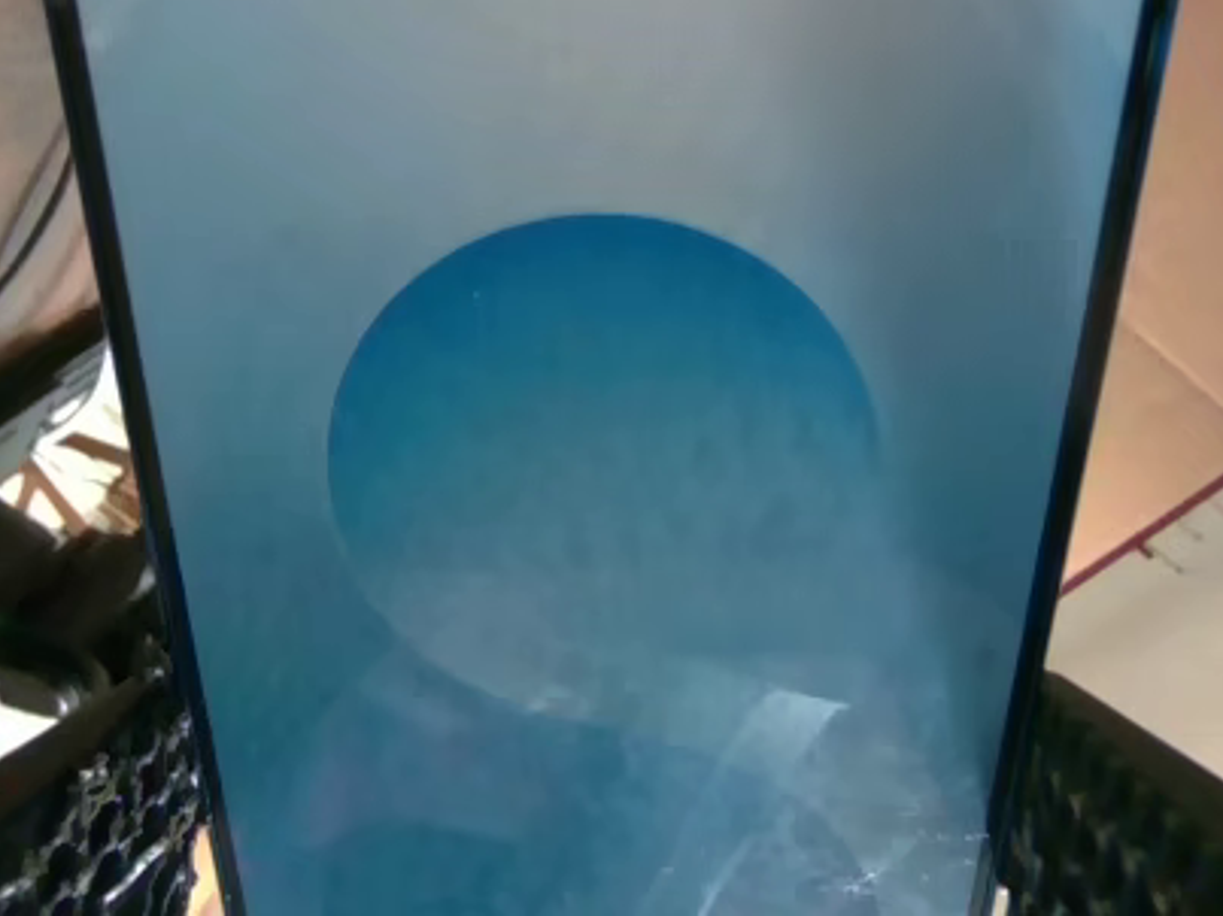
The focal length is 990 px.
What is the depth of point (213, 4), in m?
0.067
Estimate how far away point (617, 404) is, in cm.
7.8
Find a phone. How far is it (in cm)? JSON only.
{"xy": [611, 125], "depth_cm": 7.1}
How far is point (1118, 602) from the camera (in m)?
3.307
